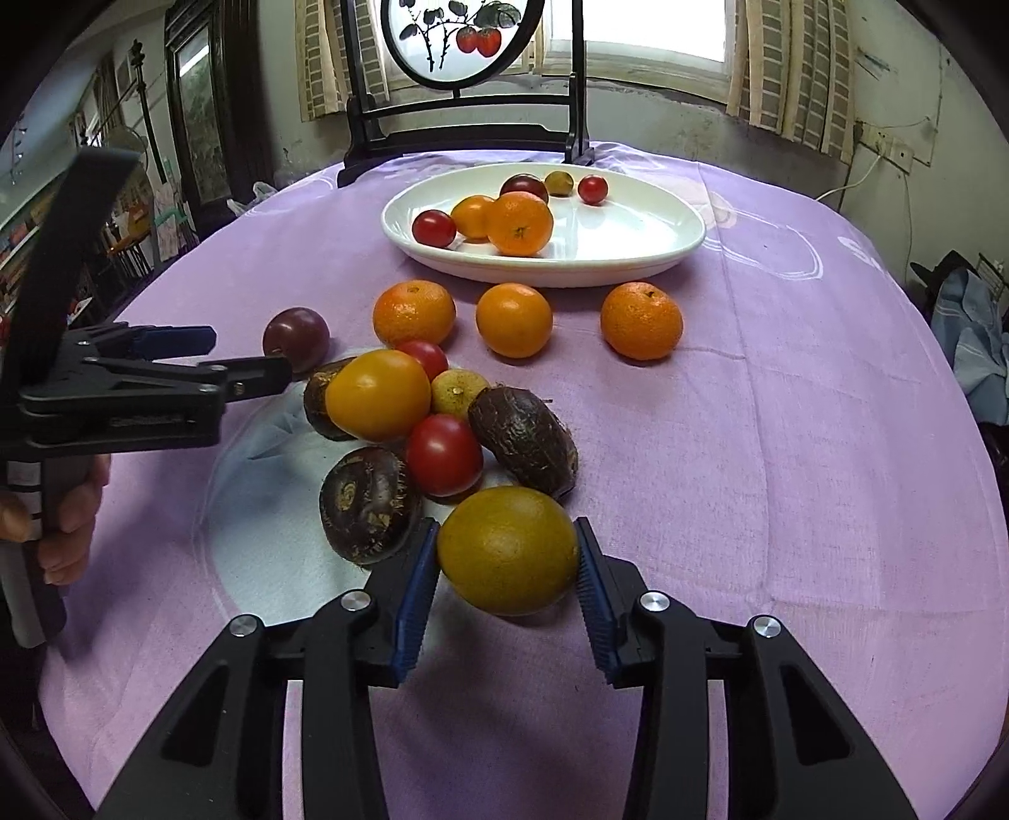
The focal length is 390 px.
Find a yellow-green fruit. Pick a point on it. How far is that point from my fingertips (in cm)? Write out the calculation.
Where the fingertips would meet: at (509, 536), depth ≈ 12.9 cm
Yellow-green fruit: at (508, 550), depth ≈ 9.3 cm
Forward = object depth - fingertip depth = 9.3 - 12.9 = -3.6 cm
Right of the fingertips ≈ -0.1 cm
Down from the fingertips ≈ -0.7 cm
Total distance = √(forward² + right² + down²) = √((-3.6)² + (-0.1)² + (-0.7)²) = 3.7 cm
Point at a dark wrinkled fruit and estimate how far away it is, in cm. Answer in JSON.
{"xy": [367, 505], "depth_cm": 11.9}
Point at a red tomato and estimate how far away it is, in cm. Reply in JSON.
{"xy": [443, 455], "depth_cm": 13.3}
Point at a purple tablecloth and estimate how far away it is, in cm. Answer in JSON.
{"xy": [789, 455], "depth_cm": 14.8}
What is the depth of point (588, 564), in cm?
9.3
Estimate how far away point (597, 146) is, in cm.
47.7
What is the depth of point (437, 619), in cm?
12.0
